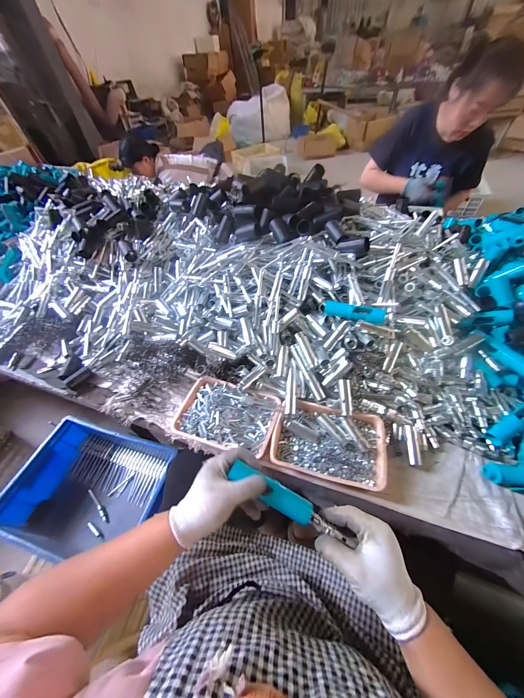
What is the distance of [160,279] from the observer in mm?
711

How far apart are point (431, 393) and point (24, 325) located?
42.34 inches

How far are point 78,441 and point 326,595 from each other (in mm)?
821

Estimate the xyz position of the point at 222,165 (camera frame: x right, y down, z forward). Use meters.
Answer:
(-0.296, -1.383, 1.869)

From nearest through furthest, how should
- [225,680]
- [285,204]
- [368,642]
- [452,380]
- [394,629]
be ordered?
[225,680] → [394,629] → [368,642] → [452,380] → [285,204]

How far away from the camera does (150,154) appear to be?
5.548ft

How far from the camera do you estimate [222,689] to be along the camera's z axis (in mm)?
190

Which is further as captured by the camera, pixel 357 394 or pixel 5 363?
pixel 5 363

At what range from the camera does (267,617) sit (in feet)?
0.926

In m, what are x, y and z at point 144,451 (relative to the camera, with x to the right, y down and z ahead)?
(-0.387, 0.336, 0.818)

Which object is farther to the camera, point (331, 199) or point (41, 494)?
point (41, 494)

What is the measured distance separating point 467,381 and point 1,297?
1.364 metres

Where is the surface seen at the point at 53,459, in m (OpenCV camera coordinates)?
(-0.634, 0.337, 0.754)

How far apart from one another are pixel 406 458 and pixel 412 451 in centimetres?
1.9

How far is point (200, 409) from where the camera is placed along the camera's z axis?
53.0cm

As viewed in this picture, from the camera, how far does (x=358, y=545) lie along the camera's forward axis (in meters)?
0.318

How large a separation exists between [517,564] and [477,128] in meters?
1.463

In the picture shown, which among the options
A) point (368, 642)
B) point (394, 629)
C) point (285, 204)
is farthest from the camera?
point (285, 204)

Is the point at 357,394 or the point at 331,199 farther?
the point at 331,199

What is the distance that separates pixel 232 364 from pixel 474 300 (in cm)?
56.7

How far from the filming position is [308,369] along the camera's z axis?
1.745 ft

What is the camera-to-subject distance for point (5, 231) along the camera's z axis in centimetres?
96.1

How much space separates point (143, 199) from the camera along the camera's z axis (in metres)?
0.763
